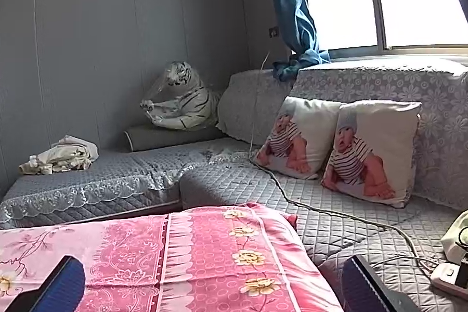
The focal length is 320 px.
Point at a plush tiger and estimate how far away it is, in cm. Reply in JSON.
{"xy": [178, 100], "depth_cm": 229.5}
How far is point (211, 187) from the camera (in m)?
1.26
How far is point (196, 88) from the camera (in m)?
2.35
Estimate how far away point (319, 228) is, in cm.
83.5
